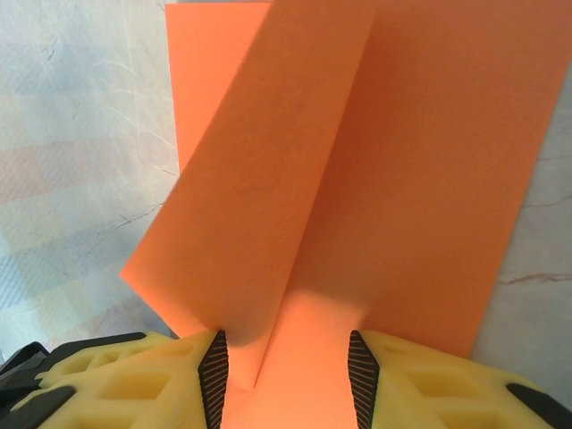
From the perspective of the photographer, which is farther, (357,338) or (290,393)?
(290,393)

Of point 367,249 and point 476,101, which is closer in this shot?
point 476,101

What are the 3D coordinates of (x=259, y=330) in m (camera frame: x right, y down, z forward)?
(-0.006, 0.033, 0.100)

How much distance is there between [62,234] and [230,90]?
0.614 ft

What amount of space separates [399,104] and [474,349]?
0.06 metres

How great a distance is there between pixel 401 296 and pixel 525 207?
0.108ft

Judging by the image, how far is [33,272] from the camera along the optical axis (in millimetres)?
284

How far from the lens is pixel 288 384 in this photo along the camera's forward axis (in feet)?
0.39

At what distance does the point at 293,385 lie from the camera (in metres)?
0.12

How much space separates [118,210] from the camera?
159mm

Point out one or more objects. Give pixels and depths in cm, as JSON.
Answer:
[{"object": "table", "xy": [80, 134], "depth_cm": 15.9}]

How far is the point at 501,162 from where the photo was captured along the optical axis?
2.46 inches

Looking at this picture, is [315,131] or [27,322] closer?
[315,131]

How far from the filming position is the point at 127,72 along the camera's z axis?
4.85 inches

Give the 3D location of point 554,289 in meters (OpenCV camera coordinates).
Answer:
(0.050, 0.013, 0.063)

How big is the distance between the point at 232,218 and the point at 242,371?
0.05 metres

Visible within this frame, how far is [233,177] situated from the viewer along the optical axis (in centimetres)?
8.4

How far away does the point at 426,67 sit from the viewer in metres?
0.07
